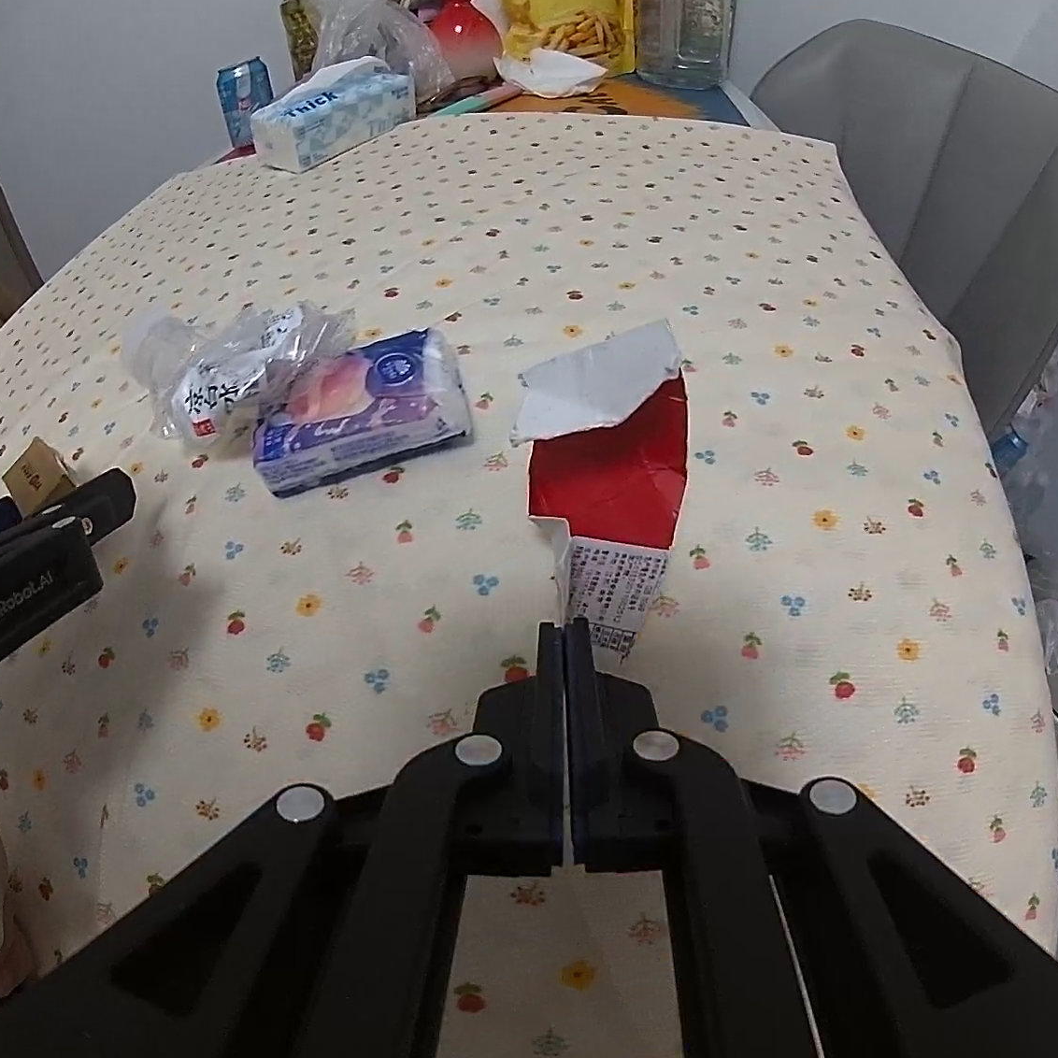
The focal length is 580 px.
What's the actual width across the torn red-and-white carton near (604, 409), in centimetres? Approximately 3.9 centimetres.
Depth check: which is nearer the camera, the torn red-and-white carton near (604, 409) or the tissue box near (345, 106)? Looks like the torn red-and-white carton.
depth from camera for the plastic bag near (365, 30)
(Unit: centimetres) Around 46.9 centimetres.
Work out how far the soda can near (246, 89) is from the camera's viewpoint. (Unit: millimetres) Looks like 477 millimetres.
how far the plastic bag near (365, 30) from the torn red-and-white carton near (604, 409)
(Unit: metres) ~0.648 metres
